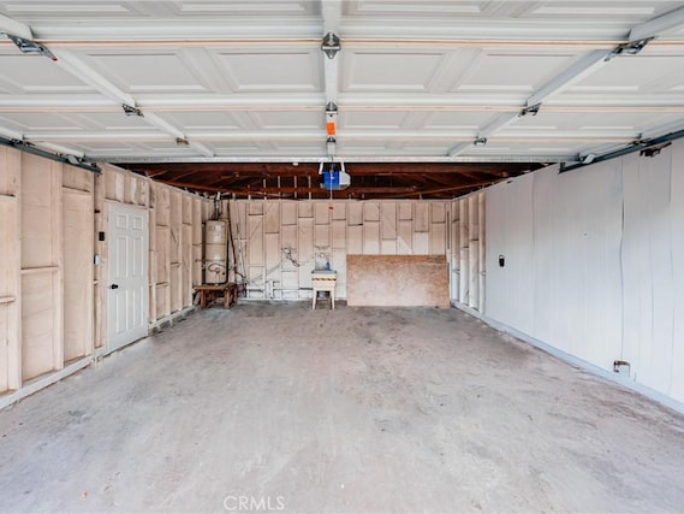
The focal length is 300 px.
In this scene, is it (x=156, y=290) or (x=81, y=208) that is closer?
(x=81, y=208)

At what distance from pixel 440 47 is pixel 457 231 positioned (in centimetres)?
618

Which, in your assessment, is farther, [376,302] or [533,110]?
[376,302]

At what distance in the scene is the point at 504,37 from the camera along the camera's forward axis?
1.51 metres

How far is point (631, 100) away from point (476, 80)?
122 centimetres

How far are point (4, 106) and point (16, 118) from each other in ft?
1.00

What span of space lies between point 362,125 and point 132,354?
4.03 metres

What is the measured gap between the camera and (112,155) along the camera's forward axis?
11.0ft

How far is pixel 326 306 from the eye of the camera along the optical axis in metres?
6.98

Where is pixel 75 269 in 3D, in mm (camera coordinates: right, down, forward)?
(-3206, 144, 3382)

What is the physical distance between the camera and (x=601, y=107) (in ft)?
7.37

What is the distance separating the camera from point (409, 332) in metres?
5.00

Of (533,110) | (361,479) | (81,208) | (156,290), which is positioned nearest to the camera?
(361,479)

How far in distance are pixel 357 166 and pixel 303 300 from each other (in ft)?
13.6

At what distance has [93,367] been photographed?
3.38 meters

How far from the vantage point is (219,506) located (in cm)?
162

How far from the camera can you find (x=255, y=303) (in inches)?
281

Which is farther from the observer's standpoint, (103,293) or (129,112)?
(103,293)

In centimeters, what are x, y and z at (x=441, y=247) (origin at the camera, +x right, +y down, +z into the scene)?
(251, -25, 770)

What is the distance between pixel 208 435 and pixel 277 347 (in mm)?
1974

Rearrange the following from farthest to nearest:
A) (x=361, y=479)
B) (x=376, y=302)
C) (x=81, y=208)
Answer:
(x=376, y=302) → (x=81, y=208) → (x=361, y=479)

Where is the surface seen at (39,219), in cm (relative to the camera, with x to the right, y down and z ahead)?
(-316, -39, 291)

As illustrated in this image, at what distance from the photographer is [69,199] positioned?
331 centimetres
